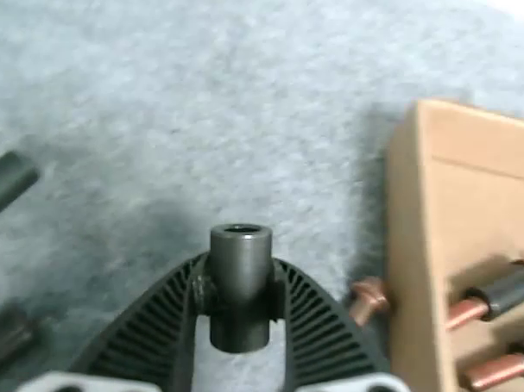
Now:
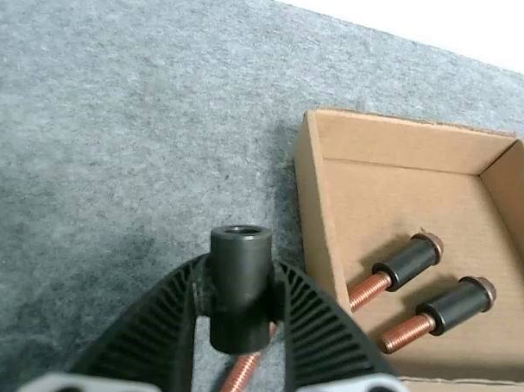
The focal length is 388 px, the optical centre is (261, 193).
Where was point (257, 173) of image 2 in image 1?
[344, 163]
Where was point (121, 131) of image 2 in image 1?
[205, 97]
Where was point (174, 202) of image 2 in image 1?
[254, 185]
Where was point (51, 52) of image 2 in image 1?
[140, 0]
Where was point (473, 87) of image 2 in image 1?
out of view
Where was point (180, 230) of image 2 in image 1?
[258, 217]
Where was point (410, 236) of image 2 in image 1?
[513, 261]
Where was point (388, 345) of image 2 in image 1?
[476, 384]
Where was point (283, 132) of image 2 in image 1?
[377, 118]
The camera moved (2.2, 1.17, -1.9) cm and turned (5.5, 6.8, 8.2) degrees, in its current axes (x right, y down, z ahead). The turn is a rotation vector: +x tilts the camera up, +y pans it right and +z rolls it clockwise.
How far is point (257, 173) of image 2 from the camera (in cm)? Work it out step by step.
Same point in image 1: (344, 163)
Lens distortion: small
With the camera's turn undone = (344, 163) rotated by (-5.5, -6.8, -8.2) degrees = (294, 192)
Parallax in x = 294 − 257 = 37 px
Pixels from centre = 294 − 261 = 33 px
Depth = (focal length × move right − pixels from centre × move ahead) / parallax = (388 × 2.2 − 33 × (-1.9)) / 37 = (853.6 − (-62.7)) / 37 = 916.3 / 37 = 24.8 cm
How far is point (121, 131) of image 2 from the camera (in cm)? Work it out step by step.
Same point in image 1: (205, 97)
Lens distortion: small
With the camera's turn undone = (205, 97) rotated by (-5.5, -6.8, -8.2) degrees = (148, 146)
Parallax in x = 148 − 121 = 27 px
Pixels from centre = 148 − 261 = -113 px
Depth = (focal length × move right − pixels from centre × move ahead) / parallax = (388 × 2.2 − (-113) × (-1.9)) / 27 = (853.6 − 214.7) / 27 = 638.9 / 27 = 23.7 cm
